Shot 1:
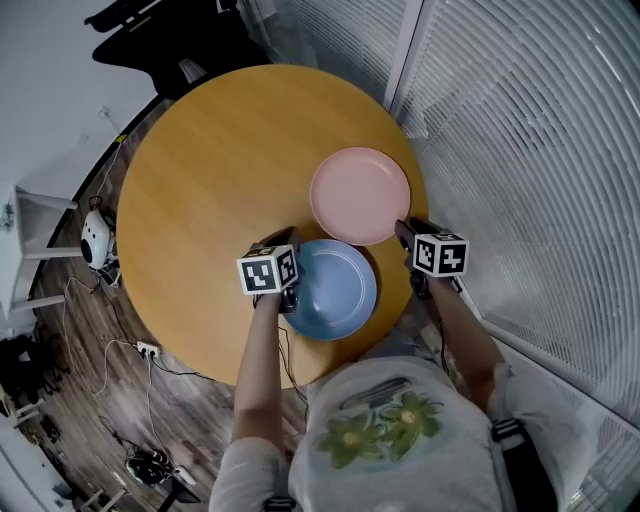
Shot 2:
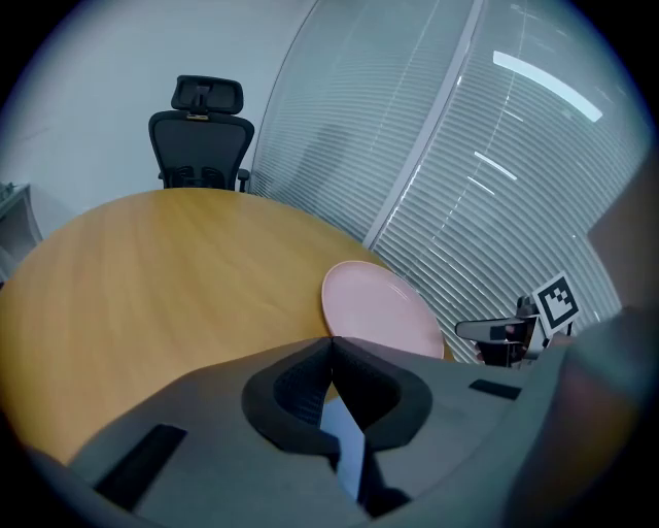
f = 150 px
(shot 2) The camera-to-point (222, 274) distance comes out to 8.7 inches.
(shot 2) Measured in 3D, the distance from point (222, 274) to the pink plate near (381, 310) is 11.5 inches.
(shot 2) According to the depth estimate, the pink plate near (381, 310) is 11.3 inches from the camera.
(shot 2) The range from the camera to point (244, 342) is 6.3 inches.
